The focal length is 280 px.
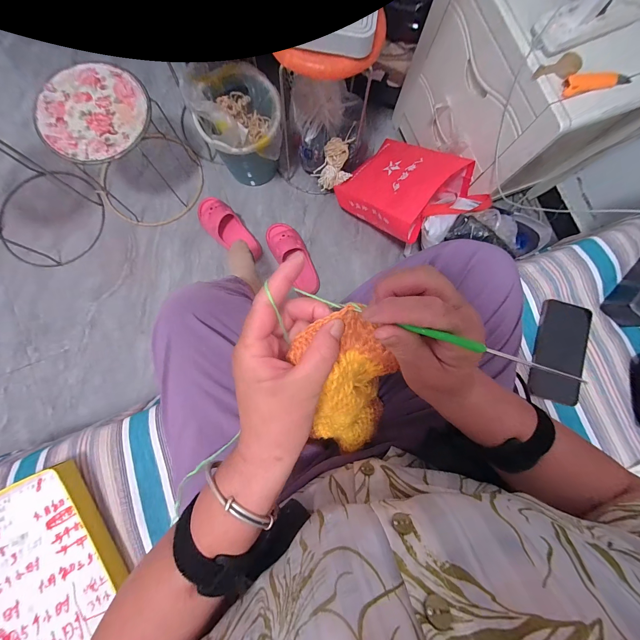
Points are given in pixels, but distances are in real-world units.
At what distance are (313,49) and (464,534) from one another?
918 millimetres

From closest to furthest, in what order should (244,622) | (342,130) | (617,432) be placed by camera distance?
(244,622) → (617,432) → (342,130)

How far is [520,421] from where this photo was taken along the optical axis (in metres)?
0.24

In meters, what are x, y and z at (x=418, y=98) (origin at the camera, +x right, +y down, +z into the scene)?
(0.346, -0.776, 0.974)

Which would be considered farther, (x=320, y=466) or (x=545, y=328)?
(x=545, y=328)

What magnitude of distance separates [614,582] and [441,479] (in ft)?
0.47

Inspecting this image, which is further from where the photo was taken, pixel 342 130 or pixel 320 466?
pixel 342 130

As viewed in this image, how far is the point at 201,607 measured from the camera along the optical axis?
0.20m

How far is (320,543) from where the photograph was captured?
178 millimetres

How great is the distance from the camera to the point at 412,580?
15.0cm

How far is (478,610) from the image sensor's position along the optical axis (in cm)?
14.2

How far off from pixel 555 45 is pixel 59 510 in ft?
4.19

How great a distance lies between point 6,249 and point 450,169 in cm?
157.2

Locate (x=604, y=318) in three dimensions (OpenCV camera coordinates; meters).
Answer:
(0.497, -0.003, 0.486)

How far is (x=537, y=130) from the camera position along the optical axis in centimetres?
63.9

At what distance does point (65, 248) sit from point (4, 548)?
100.1 cm

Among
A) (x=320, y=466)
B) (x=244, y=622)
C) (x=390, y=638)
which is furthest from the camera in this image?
(x=320, y=466)

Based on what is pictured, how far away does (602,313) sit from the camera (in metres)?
0.49

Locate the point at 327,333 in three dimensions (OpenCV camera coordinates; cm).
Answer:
(0.5, 0.9, 19.2)

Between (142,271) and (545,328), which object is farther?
(142,271)

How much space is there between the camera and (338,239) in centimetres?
105.0

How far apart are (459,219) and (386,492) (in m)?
0.78

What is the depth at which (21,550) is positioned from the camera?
1.318 feet
